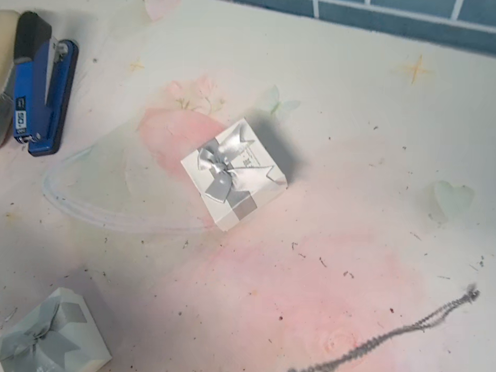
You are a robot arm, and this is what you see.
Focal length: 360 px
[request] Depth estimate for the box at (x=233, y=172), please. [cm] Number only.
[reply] 32.9
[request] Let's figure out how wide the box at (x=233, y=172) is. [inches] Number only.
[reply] 2.8
